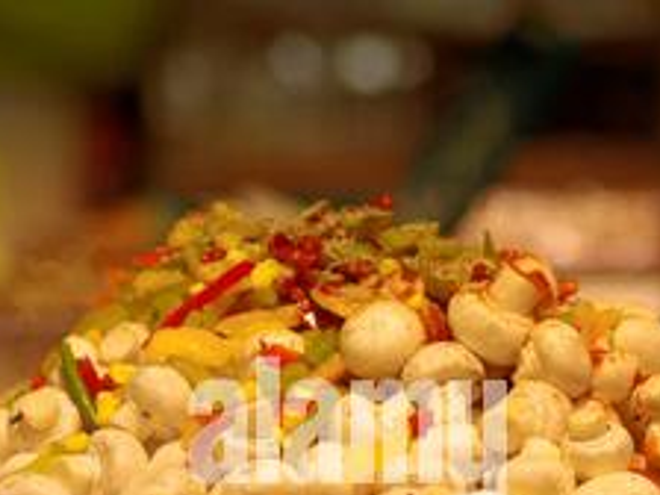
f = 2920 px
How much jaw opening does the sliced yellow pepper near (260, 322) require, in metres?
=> 0.01 metres
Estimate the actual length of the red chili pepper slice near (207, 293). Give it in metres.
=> 0.05 metres
